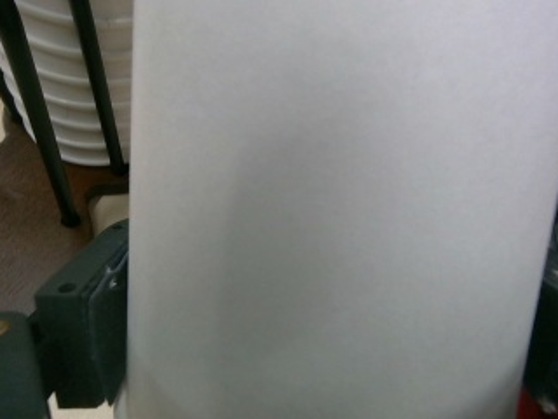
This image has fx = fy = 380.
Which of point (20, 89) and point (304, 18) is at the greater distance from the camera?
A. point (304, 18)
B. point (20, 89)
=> B
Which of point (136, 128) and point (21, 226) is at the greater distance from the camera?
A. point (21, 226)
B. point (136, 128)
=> A
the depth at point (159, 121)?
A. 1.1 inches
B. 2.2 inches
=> B
